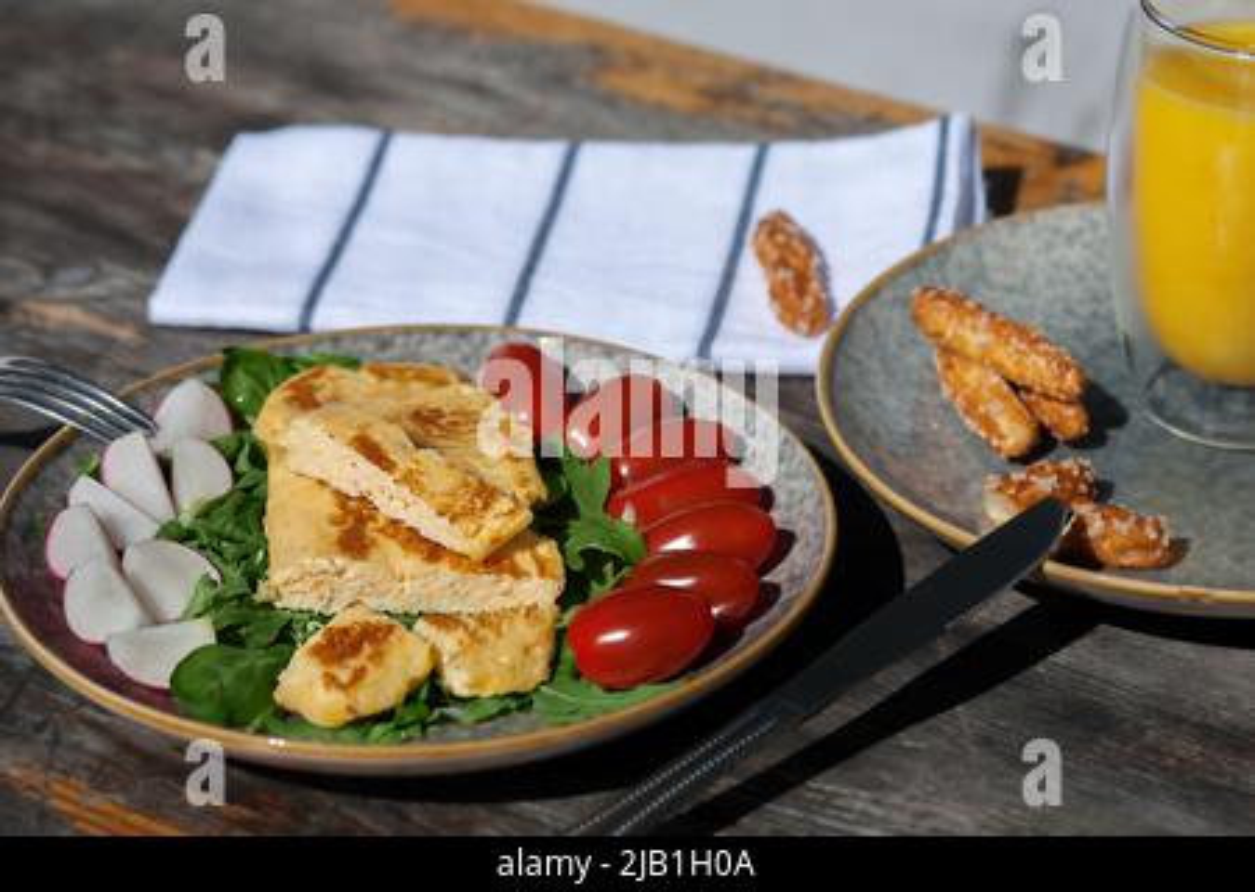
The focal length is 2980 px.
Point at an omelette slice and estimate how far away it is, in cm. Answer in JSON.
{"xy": [389, 558], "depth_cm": 90.2}
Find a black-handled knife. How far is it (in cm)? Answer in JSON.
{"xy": [843, 667], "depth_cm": 88.1}
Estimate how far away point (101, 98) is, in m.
1.312
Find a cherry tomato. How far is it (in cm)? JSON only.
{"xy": [681, 491], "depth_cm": 96.1}
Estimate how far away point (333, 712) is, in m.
0.858
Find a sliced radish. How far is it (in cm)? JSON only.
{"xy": [157, 650], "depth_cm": 88.4}
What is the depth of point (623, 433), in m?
0.995
